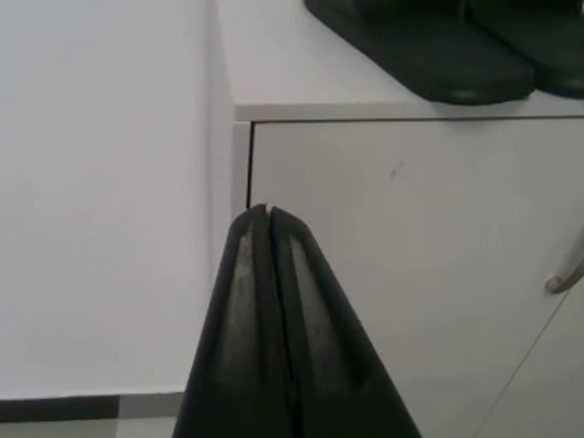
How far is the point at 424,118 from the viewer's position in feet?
0.982

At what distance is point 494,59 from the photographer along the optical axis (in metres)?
0.306

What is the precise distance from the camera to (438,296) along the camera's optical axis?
395 mm

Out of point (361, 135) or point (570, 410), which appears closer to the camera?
point (361, 135)

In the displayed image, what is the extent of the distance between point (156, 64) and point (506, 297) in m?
0.380

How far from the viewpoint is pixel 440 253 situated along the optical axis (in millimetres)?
367

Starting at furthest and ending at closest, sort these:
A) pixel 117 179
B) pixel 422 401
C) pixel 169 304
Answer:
pixel 169 304, pixel 117 179, pixel 422 401

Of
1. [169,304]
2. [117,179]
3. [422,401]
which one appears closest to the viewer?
[422,401]

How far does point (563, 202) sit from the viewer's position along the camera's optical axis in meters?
0.360

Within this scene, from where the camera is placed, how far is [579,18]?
36.5 cm

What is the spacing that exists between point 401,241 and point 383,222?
24mm

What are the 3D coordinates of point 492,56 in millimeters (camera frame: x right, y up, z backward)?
(106, 87, -310)

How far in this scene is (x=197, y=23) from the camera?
51.7 cm

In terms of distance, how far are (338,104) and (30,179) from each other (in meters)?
0.441

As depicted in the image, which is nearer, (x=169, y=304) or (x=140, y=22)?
(x=140, y=22)

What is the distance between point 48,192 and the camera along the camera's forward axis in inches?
23.53

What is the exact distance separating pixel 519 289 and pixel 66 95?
17.79 inches

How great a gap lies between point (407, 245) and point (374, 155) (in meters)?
0.077

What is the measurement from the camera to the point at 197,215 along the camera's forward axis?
2.134 feet

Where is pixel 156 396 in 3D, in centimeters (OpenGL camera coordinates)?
(-23.1, -30.2, -87.5)

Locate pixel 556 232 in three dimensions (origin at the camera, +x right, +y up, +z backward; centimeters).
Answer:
(17.1, -1.0, -37.6)

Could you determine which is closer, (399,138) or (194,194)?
(399,138)

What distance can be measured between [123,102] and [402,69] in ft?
1.135
